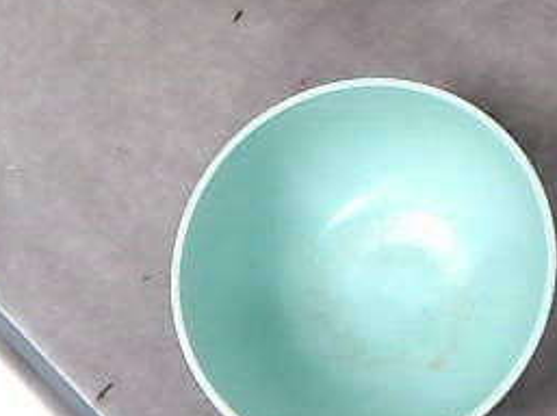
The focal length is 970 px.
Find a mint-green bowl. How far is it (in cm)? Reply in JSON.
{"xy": [363, 254], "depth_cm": 35.2}
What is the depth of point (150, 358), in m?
0.370
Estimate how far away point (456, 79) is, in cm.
36.1
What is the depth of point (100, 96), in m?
0.409
